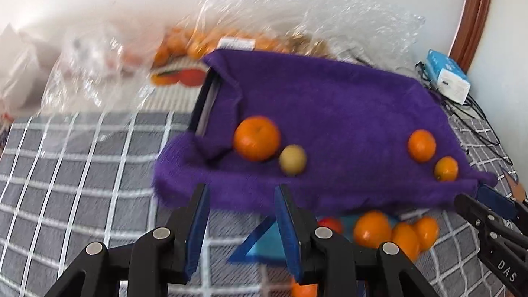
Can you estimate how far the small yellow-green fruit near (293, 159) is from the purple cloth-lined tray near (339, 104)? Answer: about 132 millimeters
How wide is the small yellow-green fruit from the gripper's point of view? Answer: about 24 millimeters
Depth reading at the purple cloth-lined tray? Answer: about 275 millimeters
